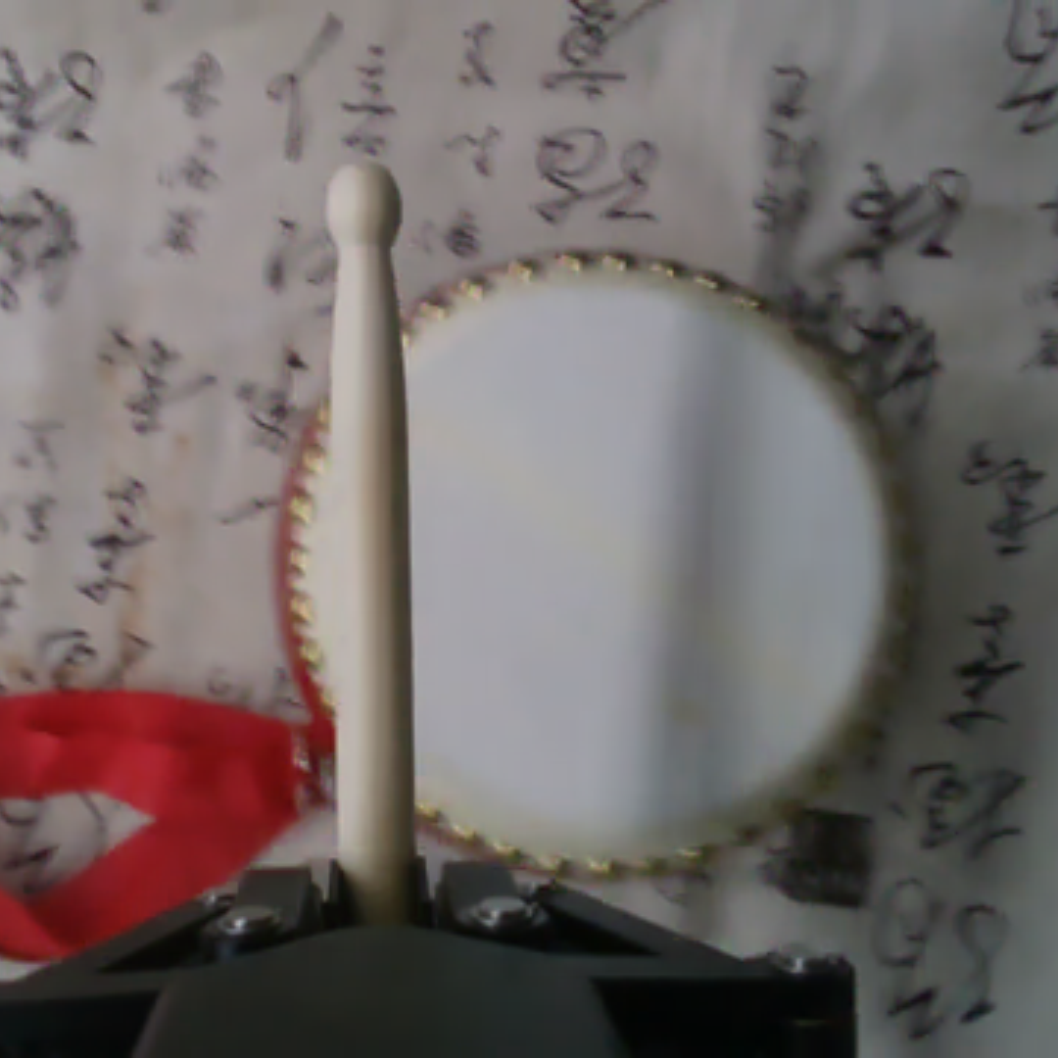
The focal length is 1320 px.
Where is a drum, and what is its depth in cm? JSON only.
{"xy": [662, 598], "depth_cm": 34.1}
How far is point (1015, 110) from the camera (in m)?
0.450
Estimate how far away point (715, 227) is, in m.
0.453
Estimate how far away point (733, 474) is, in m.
0.342
